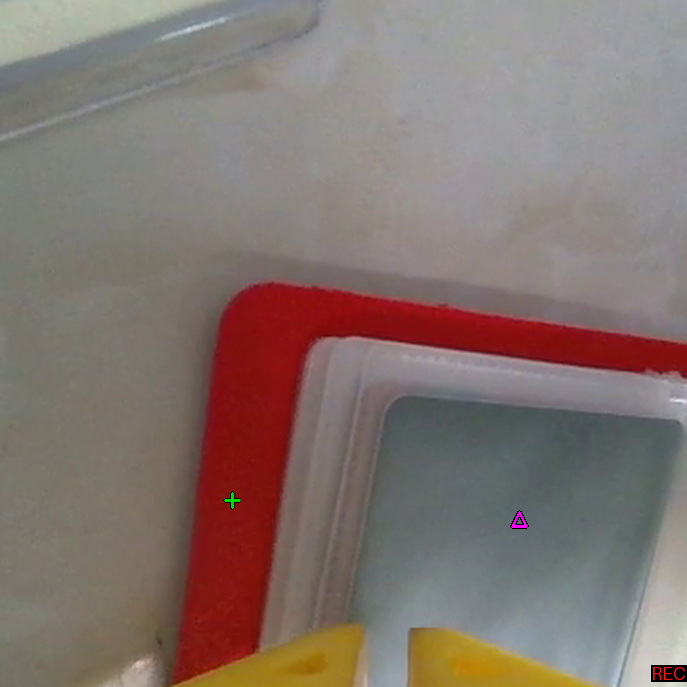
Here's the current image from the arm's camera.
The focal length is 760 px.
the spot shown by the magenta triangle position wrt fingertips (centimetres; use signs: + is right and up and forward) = (2.0, 0.5, 2.4)
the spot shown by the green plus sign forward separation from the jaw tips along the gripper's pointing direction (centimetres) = 0.8
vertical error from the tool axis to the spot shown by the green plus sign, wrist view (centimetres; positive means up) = 1.9
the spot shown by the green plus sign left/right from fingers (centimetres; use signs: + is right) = -1.9
